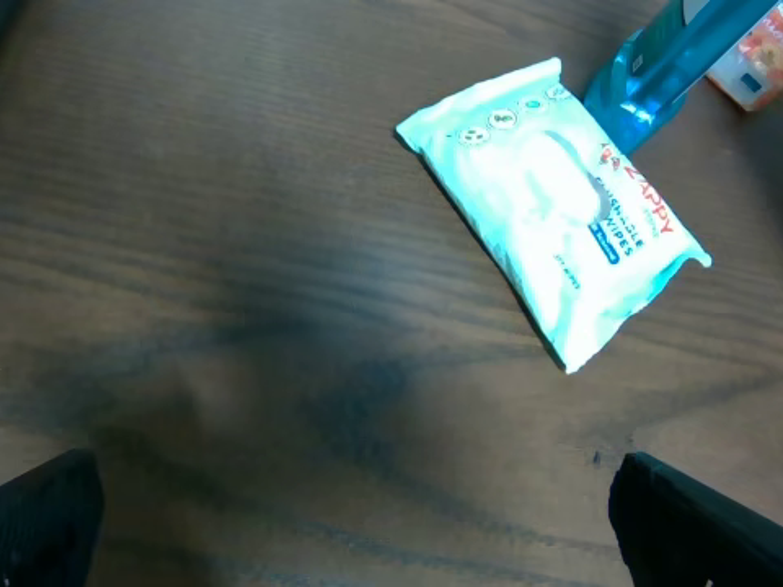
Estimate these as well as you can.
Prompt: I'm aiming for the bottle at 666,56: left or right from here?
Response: right

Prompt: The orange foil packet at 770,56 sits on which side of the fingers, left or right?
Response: right

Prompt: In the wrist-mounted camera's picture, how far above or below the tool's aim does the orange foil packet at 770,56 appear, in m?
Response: up by 0.063

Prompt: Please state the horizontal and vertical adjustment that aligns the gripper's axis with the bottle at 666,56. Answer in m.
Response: right by 0.136, up by 0.065

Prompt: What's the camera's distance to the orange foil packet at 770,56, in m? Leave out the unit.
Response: 0.295

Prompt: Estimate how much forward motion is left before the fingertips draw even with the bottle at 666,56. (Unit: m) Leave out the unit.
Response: 0.180

